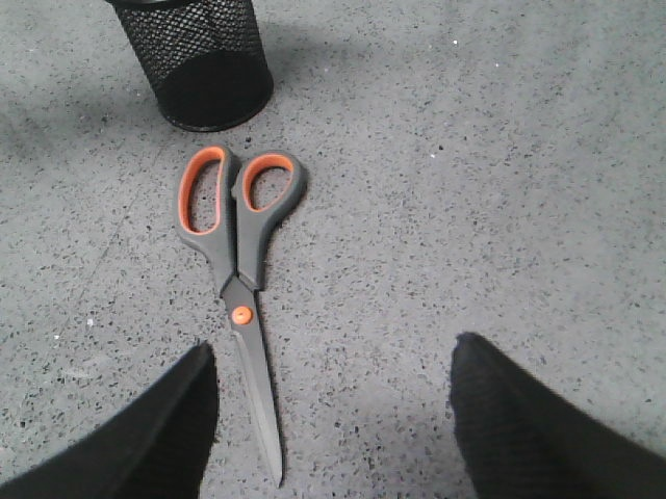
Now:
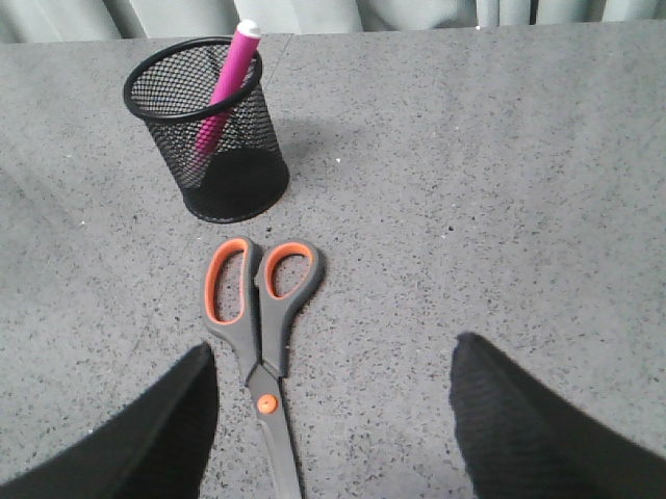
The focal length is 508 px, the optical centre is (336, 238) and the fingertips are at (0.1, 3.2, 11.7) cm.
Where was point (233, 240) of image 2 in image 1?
[210, 149]
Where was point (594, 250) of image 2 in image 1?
[587, 175]
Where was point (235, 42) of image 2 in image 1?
out of view
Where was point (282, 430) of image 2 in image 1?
[257, 342]
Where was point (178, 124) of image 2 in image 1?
[152, 10]
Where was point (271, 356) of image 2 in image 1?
[248, 269]
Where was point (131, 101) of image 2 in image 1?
out of view
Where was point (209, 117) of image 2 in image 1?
[186, 7]
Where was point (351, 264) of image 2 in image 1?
[334, 180]
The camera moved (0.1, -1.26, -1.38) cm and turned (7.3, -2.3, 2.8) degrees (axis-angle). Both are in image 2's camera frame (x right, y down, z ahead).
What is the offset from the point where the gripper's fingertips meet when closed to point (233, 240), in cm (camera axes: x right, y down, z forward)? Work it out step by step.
Same point in image 1: (210, 149)
Lens distortion: small
Without the rotation = (210, 149) rotated by (-7.3, 2.3, -2.8) degrees = (230, 221)
Shift in y = 221 - 240 = -19 px
Pixels from centre = 221 - 238 = -17 px
Depth = (focal length · move down - pixels from centre · move ahead) / shift = (508 · (-1.26) - (-17) · (-1.38)) / (-19) = (-640.08 - 23.46) / (-19) = -663.54 / (-19) = 34.9 cm
Right of the camera = (x - centre x) · depth / focal length = (233 - 336) · 34.9 / 508 = -7.1 cm
Down from the camera = (y - centre y) · depth / focal length = (240 - 238) · 34.9 / 508 = 0.1 cm
From the fingertips = (right, down, depth) - fingertips = (-7.1, 0.1, 34.9) - (0.1, 3.2, 11.7) = (-7.2, -3.1, 23.2) cm
Would the fingertips close on that exact spot? no
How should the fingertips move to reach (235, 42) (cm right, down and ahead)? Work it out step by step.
Same point in image 1: out of view, so can't triangulate
Depth by eye ≈ 31.5 cm
Right of the camera = (x - centre x) · depth / focal length = (235 - 336) · 31.5 / 508 = -6.3 cm
Down from the camera = (y - centre y) · depth / focal length = (42 - 238) · 31.5 / 508 = -12.2 cm
From the fingertips = (right, down, depth) - fingertips = (-6.3, -12.2, 31.5) - (0.1, 3.2, 11.7) = (-6.4, -15.4, 19.8) cm
Would the fingertips close on that exact spot? no
